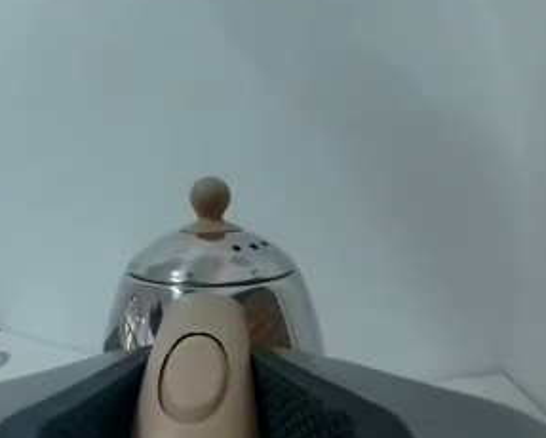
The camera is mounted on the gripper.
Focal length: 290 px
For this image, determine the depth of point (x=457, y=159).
Around 31.5 cm.
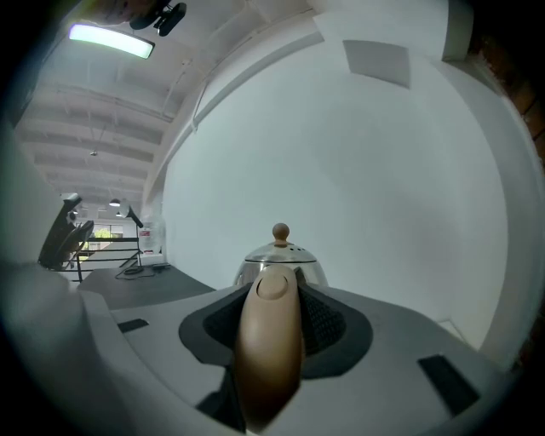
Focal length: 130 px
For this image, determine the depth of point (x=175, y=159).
Around 128.2 cm.
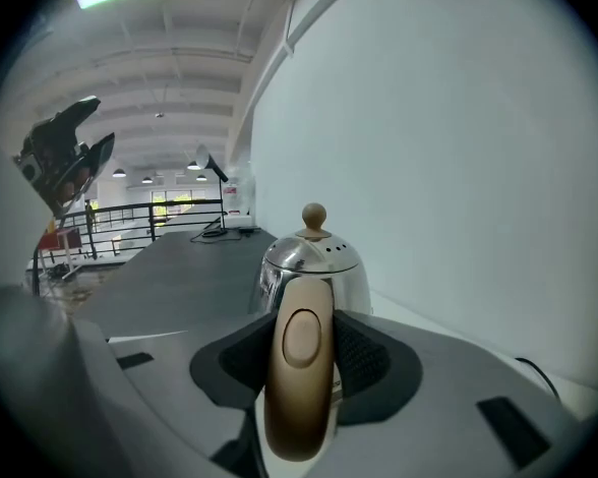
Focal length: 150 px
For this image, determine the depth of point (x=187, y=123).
Around 347.2 cm.
